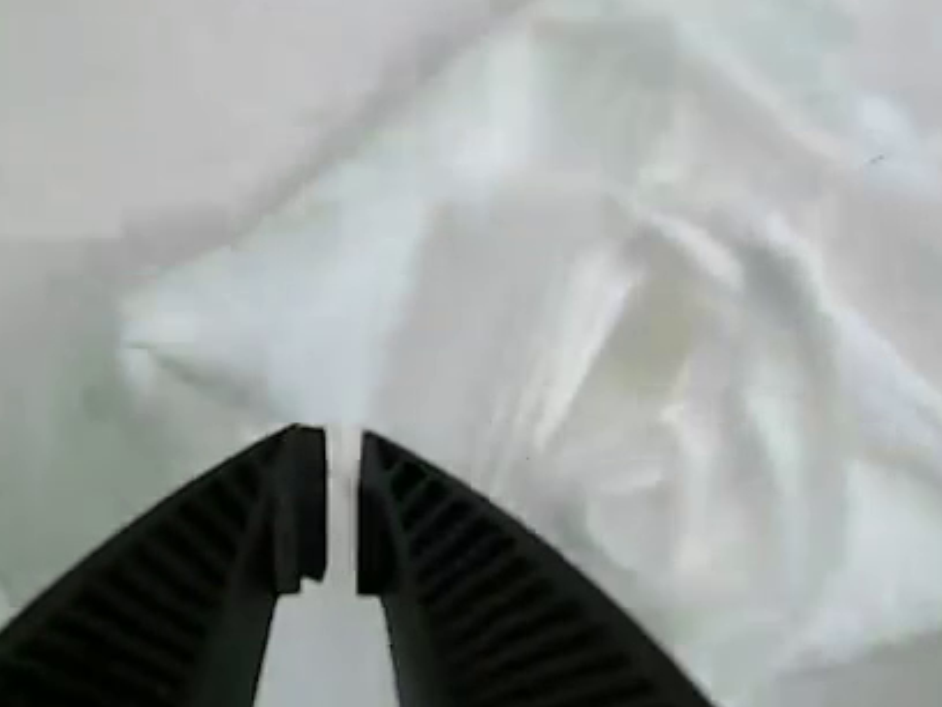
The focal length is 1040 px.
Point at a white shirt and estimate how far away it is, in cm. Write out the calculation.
Pixel: (656, 313)
Endpoints: (416, 93), (834, 657)
Size in pixels = √((834 − 416)² + (657 − 93)²) = 702 px
Physical size ≈ 13.5 cm
Depth = focal length × physical size ÷ size in pixels = 1040 × 13.5 ÷ 702 = 20.0 cm
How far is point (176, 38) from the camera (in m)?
0.181
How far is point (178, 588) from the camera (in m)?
0.102
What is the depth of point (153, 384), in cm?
19.4
